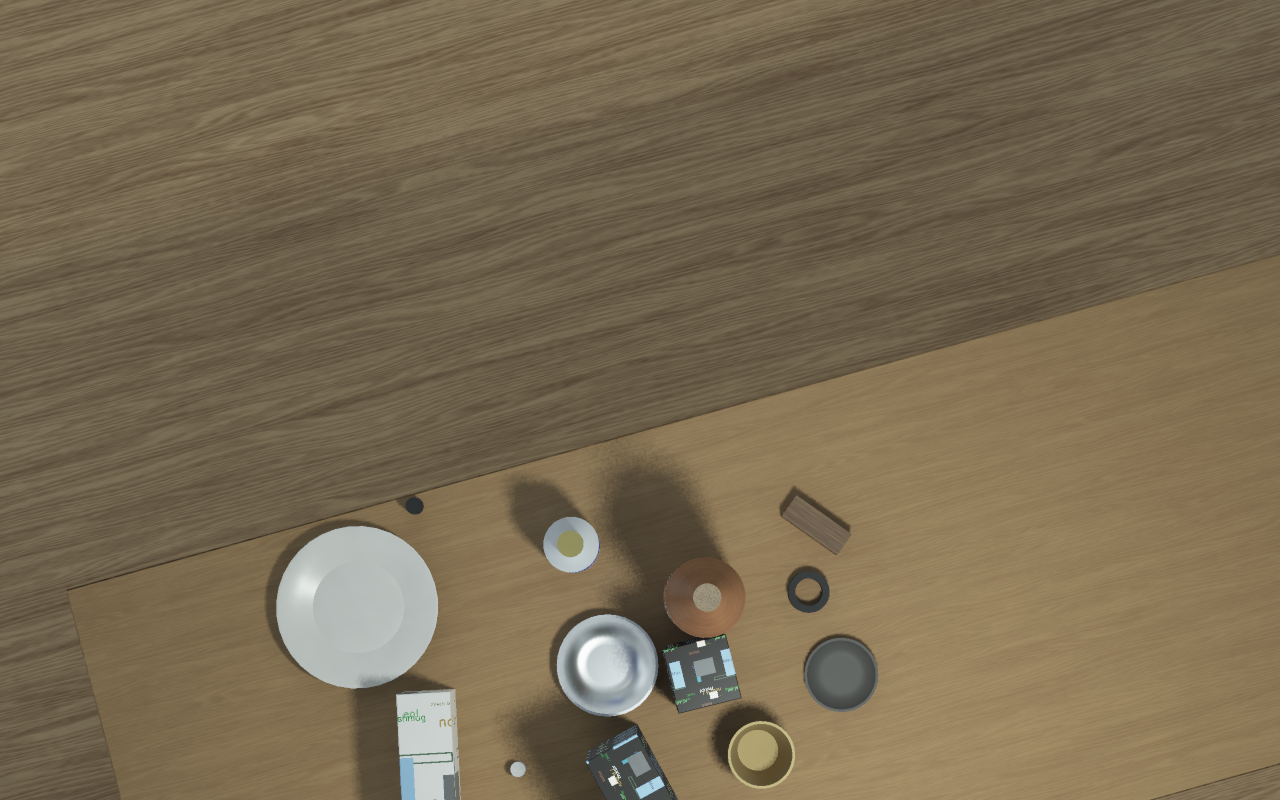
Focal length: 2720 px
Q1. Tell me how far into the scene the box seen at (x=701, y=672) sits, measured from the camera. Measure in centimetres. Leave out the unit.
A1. 299

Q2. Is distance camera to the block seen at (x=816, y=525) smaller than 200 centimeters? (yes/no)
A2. No

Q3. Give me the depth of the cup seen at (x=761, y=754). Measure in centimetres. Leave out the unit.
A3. 319

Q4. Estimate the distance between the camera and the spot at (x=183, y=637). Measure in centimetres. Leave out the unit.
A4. 320

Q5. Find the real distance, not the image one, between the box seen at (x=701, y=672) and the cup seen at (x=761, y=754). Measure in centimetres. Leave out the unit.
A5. 24

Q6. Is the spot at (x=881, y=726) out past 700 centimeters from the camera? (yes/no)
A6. No

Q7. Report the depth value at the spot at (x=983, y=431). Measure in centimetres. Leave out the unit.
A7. 322

